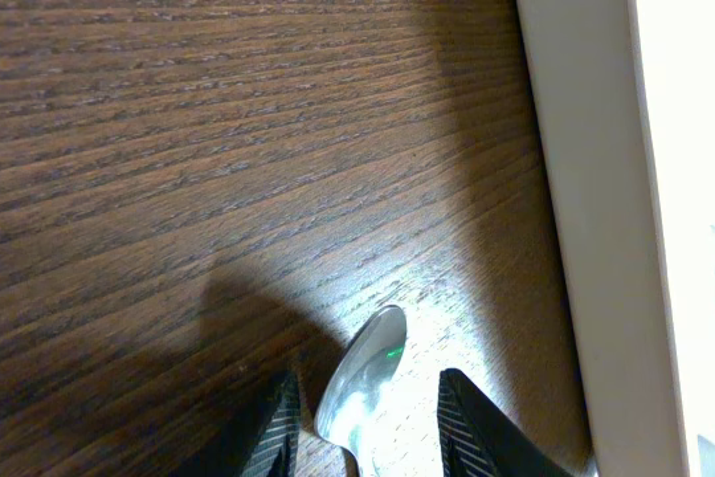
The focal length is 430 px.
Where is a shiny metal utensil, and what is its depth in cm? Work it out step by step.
Pixel: (359, 384)
Edges: (345, 447), (376, 311)
Apparent size = √((376 - 345)² + (447 - 311)²) = 139 px
Real size ≈ 3.5 cm
Distance = focal length × real size / apparent size = 430 × 3.5 / 139 = 10.8 cm
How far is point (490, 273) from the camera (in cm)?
16.2
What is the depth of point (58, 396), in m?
0.069
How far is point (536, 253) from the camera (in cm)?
18.8
